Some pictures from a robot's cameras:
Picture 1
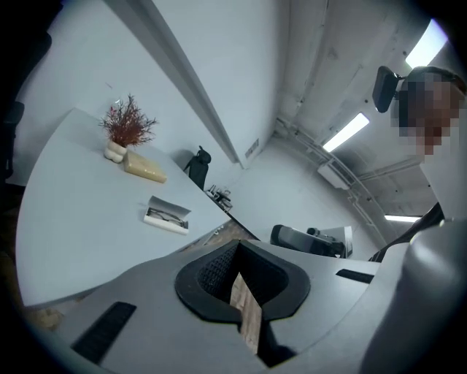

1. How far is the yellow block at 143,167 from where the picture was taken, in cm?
43 centimeters.
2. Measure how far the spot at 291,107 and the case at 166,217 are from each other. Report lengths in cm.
295 centimeters.
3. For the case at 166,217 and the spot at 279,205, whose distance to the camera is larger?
The spot at 279,205.
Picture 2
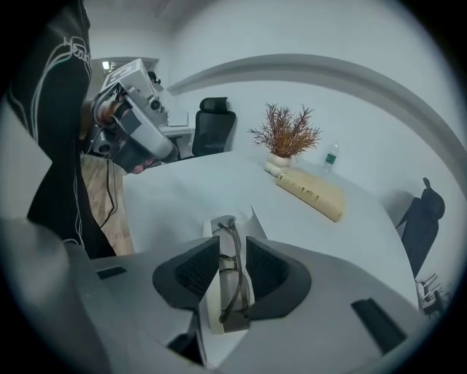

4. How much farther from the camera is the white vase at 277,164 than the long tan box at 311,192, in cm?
11 centimeters.
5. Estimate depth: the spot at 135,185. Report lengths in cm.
26 centimeters.
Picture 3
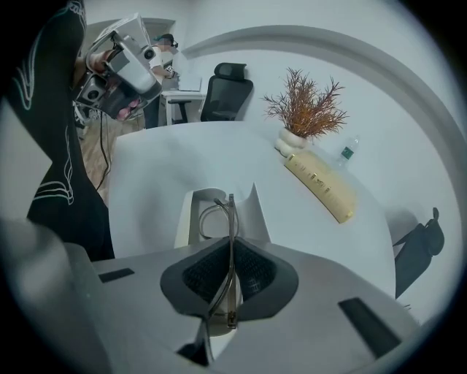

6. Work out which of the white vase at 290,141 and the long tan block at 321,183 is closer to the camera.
The long tan block.
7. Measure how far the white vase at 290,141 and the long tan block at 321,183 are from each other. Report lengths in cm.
16 centimeters.
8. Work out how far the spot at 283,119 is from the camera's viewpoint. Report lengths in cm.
33 centimeters.
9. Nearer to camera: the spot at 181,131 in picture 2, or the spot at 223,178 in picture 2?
The spot at 223,178 in picture 2.
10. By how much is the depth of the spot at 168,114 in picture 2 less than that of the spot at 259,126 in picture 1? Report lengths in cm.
86 centimeters.
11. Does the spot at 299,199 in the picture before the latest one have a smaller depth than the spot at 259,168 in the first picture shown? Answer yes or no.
Yes.
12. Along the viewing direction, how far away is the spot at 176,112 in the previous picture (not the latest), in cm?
141 centimeters.
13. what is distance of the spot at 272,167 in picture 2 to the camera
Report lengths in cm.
41 centimeters.
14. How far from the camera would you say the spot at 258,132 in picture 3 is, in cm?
47 centimeters.
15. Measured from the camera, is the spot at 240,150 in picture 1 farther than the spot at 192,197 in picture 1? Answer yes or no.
Yes.
